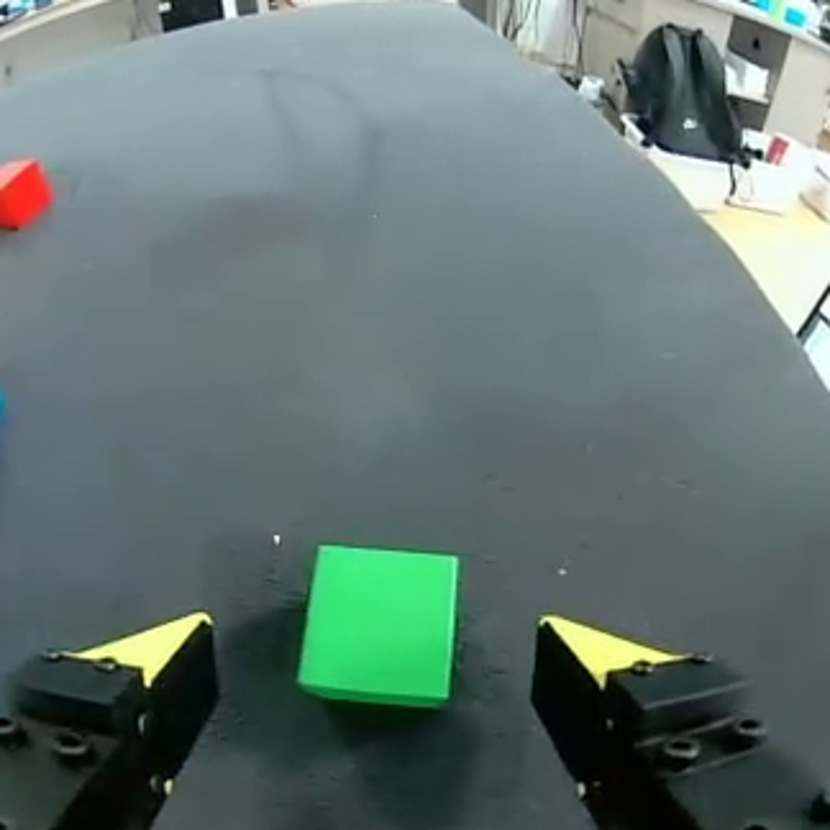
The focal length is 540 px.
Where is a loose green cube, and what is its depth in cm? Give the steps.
Position in the image: (380, 623)
Endpoints: (305, 620), (456, 634)
Apparent size = √((456 - 305)² + (634 - 620)²) = 152 px
Actual size ≈ 3.0 cm
Depth = focal length × actual size / apparent size = 540 × 3.0 / 152 = 10.7 cm
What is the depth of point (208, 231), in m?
0.228
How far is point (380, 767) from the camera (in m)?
0.110
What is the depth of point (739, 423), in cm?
15.9
